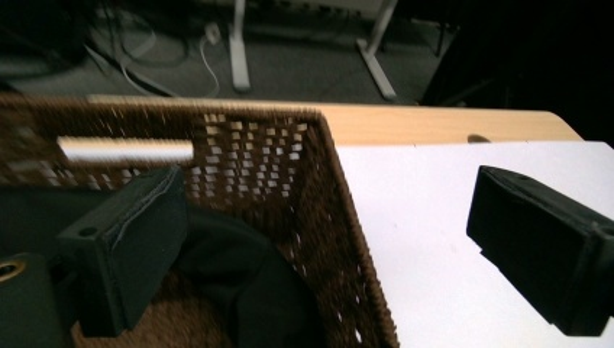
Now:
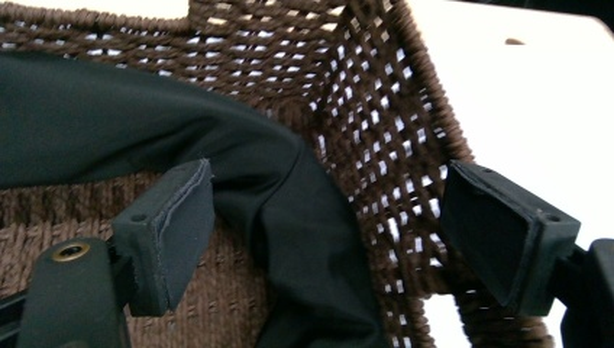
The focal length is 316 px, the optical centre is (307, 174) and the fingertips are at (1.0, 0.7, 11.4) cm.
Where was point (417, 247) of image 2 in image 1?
[357, 336]
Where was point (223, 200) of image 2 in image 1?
[211, 291]
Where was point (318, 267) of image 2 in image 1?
[275, 345]
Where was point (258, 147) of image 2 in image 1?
[235, 250]
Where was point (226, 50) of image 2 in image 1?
[220, 175]
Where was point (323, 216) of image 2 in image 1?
[283, 304]
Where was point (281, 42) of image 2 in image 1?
[260, 167]
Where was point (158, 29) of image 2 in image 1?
[173, 166]
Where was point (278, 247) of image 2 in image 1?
[245, 327]
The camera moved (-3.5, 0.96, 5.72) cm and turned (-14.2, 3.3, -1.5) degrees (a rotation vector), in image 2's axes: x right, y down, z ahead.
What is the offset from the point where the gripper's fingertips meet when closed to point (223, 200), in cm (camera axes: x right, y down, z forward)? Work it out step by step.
Match in image 1: (211, 291)
Lens distortion: small
Without the rotation = (211, 291) rotated by (14.2, -3.3, 1.5) degrees = (195, 207)
Disparity in x = 195 − 223 = -28 px
Pixels from centre = 195 − 307 = -112 px
Depth = (focal length × move right − pixels from centre × move ahead) ÷ disparity = (316 × (-3.5) − (-112) × 5.72) ÷ (-28) = (-1106 − (-640.64)) ÷ (-28) = -465.36 ÷ (-28) = 16.6 cm
Right of the camera = (x − centre x) × depth ÷ focal length = (223 − 307) × 16.6 ÷ 316 = -4.4 cm
Down from the camera = (y − centre y) × depth ÷ focal length = (200 − 174) × 16.6 ÷ 316 = 1.4 cm
Offset = (right, down, depth) − fingertips = (-4.4, 1.4, 16.6) − (1.0, 0.7, 11.4) = (-5.4, 0.7, 5.2) cm
Between the fingers? no
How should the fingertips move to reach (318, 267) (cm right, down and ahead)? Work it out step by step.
Match in image 1: (275, 345)
Lens distortion: small
Without the rotation = (275, 345) rotated by (14.2, -3.3, 1.5) degrees = (257, 254)
Disparity in x = 257 − 318 = -61 px
Pixels from centre = 257 − 307 = -50 px
Depth = (focal length × move right − pixels from centre × move ahead) ÷ disparity = (316 × (-3.5) − (-50) × 5.72) ÷ (-61) = (-1106 − (-286)) ÷ (-61) = -820 ÷ (-61) = 13.4 cm
Right of the camera = (x − centre x) × depth ÷ focal length = (318 − 307) × 13.4 ÷ 316 = 0.5 cm
Down from the camera = (y − centre y) × depth ÷ focal length = (267 − 174) × 13.4 ÷ 316 = 3.9 cm
Offset = (right, down, depth) − fingertips = (0.5, 3.9, 13.4) − (1.0, 0.7, 11.4) = (-0.5, 3.2, 2.0) cm
Between the fingers? no
